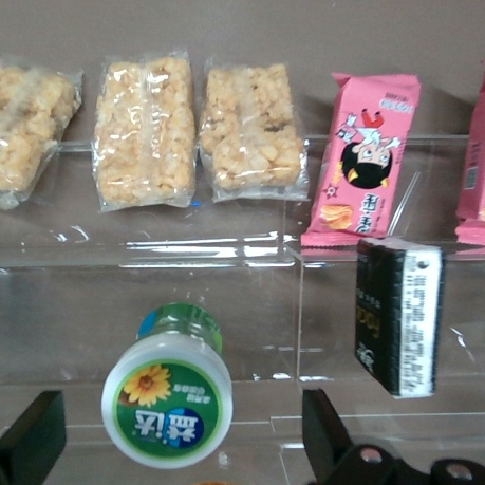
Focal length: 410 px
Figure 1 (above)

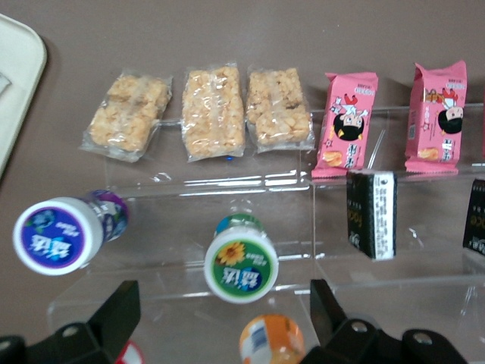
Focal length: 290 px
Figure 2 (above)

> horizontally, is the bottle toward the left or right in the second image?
left
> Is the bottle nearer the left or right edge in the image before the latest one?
left
